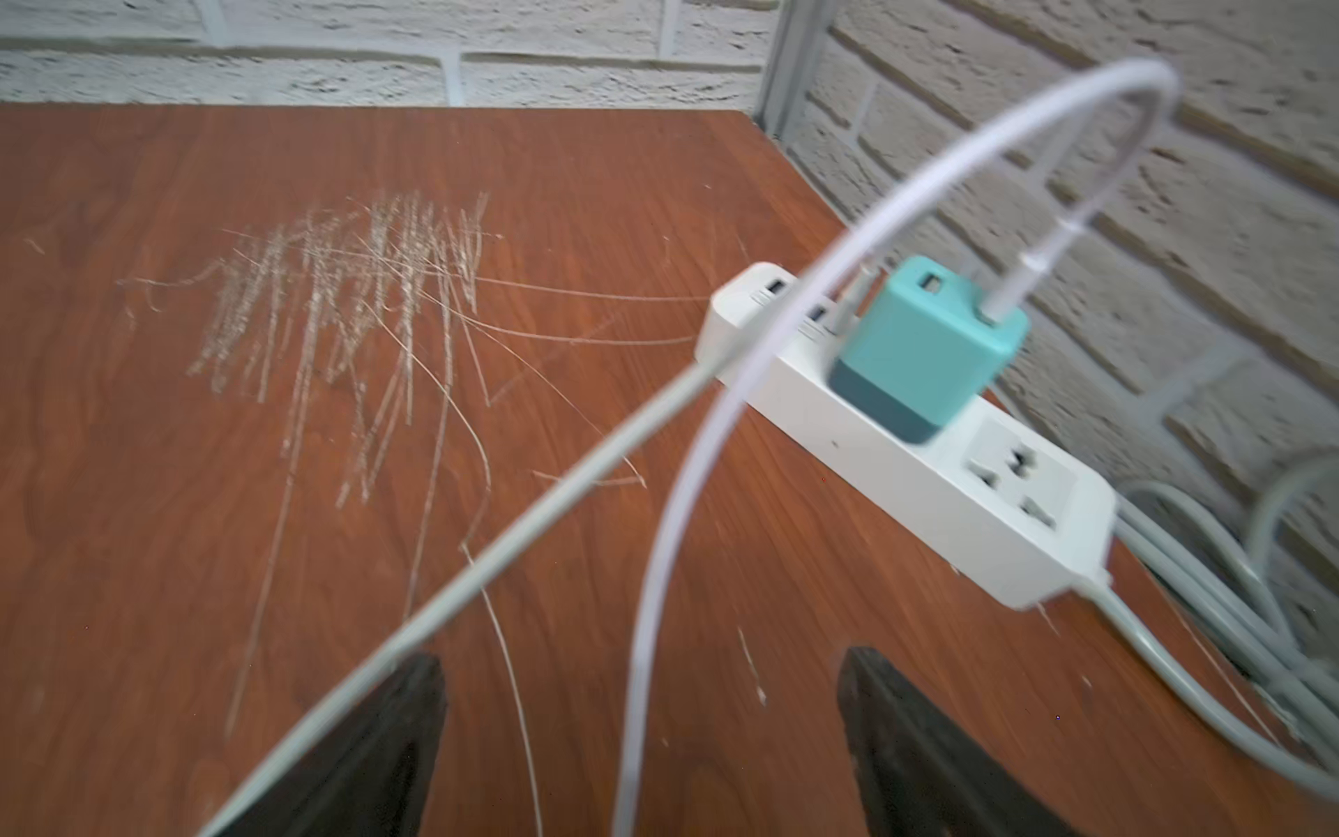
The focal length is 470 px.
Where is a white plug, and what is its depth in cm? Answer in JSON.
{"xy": [987, 492], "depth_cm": 16.6}
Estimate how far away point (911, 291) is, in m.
0.147
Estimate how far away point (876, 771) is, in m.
0.084
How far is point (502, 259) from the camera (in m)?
0.264
